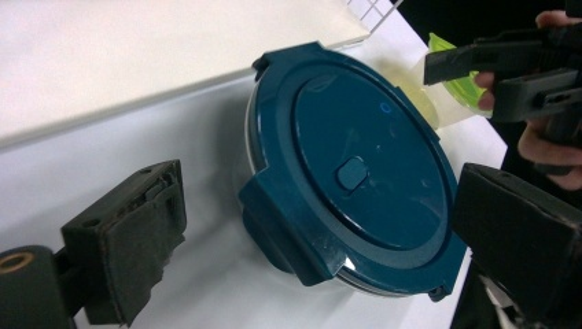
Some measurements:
3D dist the spot at pixel 153,23 to the spot at pixel 70,163 ... 10.6 centimeters.
the spot at pixel 394,195 vs the spot at pixel 567,299 depth delta ... 9.5 centimeters.
the spot at pixel 153,189 depth from viewpoint ... 7.6 centimeters.
the spot at pixel 260,14 compared to the spot at pixel 153,23, nearer ... The spot at pixel 153,23.
